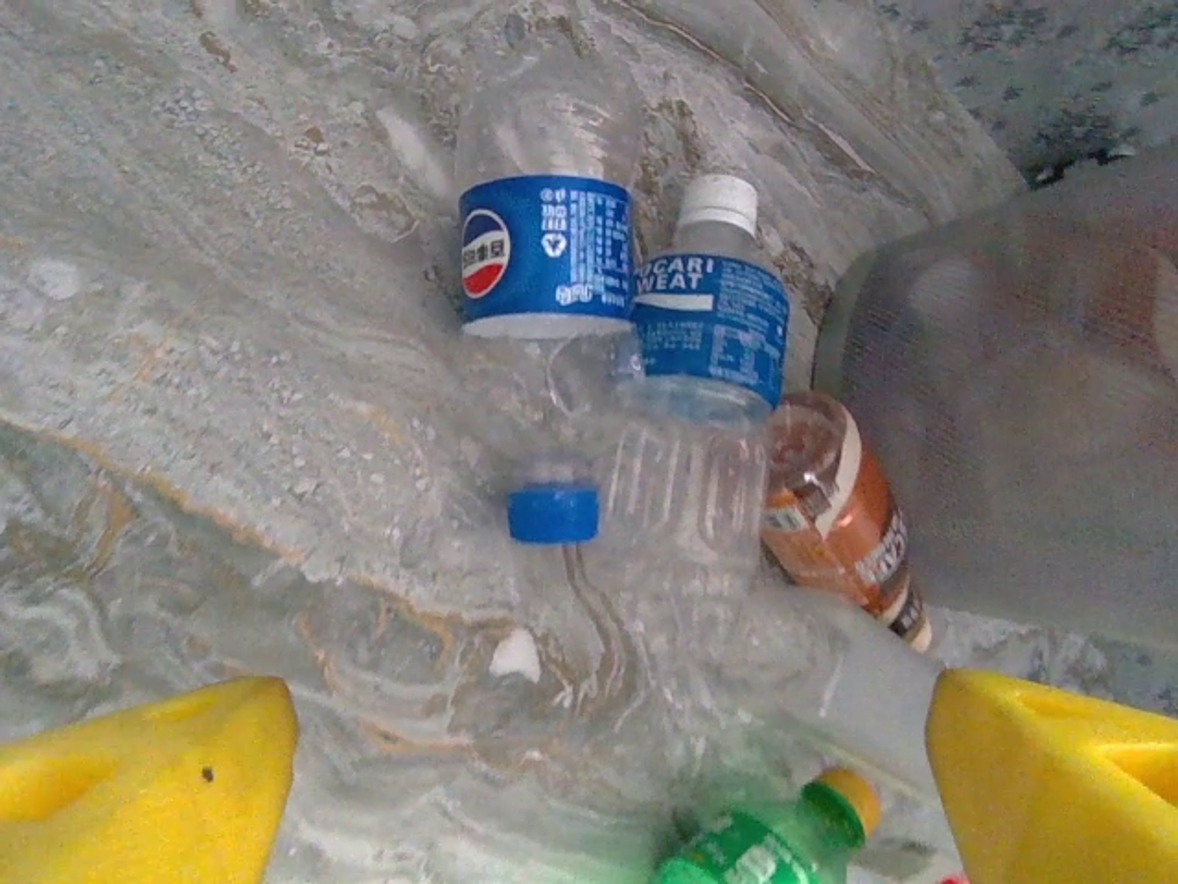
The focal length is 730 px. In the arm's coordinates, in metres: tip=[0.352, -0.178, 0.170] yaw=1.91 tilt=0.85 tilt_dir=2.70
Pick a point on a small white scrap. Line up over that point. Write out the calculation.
Small white scrap: at (518, 652)
Going straight down, the gripper lands at: (283, 608)
Error right in the image ≈ 0.081 m
Error up in the image ≈ -0.021 m
Image right, in the arm's axes = (cos(yaw), sin(yaw)) = (cos(1.91), sin(1.91)) = (-0.333, 0.943)
Image up, in the arm's axes = (-sin(yaw), cos(yaw)) = (-0.943, -0.333)
Move = error right × image right + error up × image up = 0.081 × (-0.333, 0.943) + (-0.021) × (-0.943, -0.333) = (-0.007, 0.083) m
Goal = tip + move = (0.352, -0.178) + (-0.007, 0.083) = (0.345, -0.095) m
Distance to move = √((-0.007)² + 0.083²) = 0.083 m
Already lined up (within 0.02 m)? 0.083 ≥ 0.02, so no
